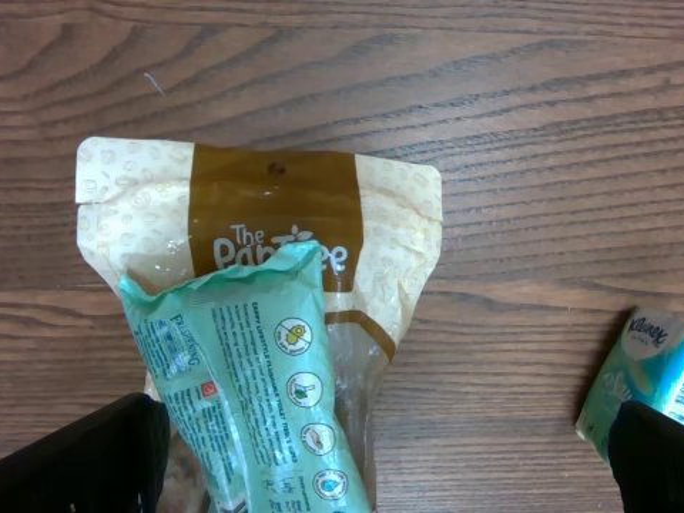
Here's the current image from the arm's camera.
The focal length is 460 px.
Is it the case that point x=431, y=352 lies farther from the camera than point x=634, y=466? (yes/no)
yes
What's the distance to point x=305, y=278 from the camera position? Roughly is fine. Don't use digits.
sixteen centimetres
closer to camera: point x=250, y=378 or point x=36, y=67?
point x=250, y=378
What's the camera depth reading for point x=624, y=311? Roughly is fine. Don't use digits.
twenty-three centimetres
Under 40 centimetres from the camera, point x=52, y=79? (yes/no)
yes
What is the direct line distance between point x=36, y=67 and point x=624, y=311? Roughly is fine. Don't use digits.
thirty-one centimetres
